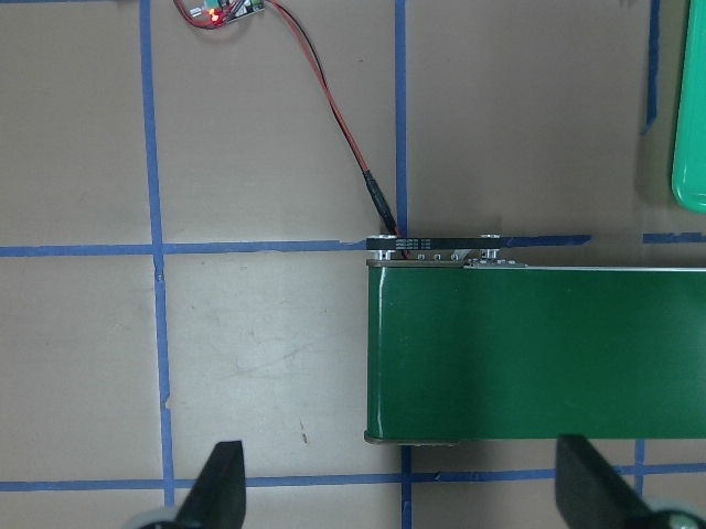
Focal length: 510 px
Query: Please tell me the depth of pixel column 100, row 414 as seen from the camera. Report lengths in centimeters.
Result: roughly 51.2 cm
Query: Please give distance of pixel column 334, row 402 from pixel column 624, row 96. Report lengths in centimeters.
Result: roughly 41.4 cm
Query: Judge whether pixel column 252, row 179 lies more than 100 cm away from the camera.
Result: no
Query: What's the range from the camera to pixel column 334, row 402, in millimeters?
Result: roughly 515 mm
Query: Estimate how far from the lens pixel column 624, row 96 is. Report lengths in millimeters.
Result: roughly 495 mm
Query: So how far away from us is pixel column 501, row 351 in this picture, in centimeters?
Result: roughly 43.9 cm
